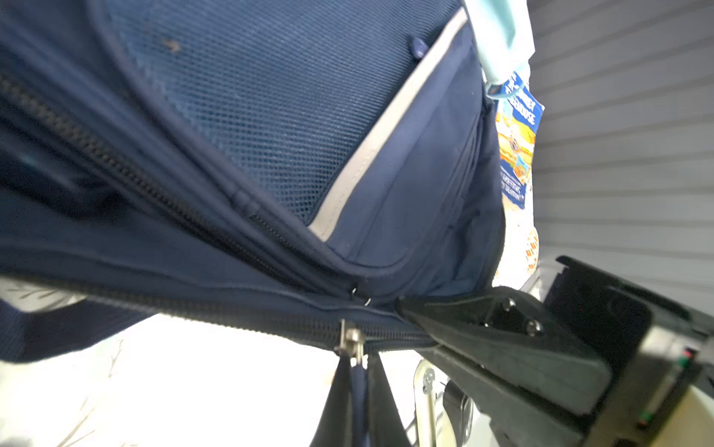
farther from lens, the spot at (153, 372) or the spot at (629, 66) = The spot at (629, 66).
the spot at (379, 131) depth estimate = 116 mm.
depth at the spot at (414, 161) = 138 mm.
the spot at (350, 364) or the spot at (179, 415) farther away = The spot at (179, 415).
the spot at (428, 224) range from camera = 141 mm.
